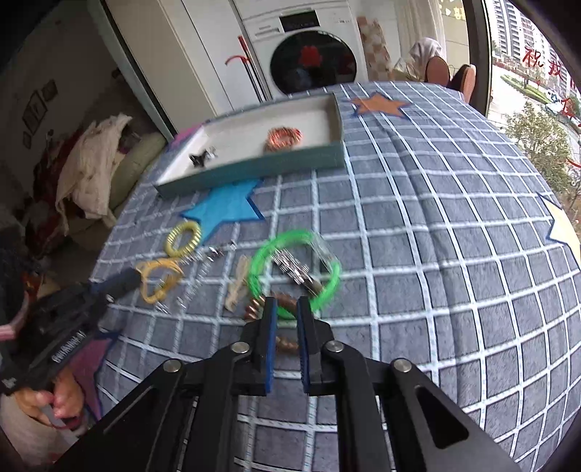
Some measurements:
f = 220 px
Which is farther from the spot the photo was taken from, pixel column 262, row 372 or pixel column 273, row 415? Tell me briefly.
Pixel column 273, row 415 is the farther one.
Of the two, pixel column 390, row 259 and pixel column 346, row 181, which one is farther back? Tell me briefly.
Pixel column 346, row 181 lies farther out.
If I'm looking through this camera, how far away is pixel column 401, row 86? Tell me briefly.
It's 370 mm away.
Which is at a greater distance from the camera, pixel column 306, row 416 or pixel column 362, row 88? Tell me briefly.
pixel column 362, row 88
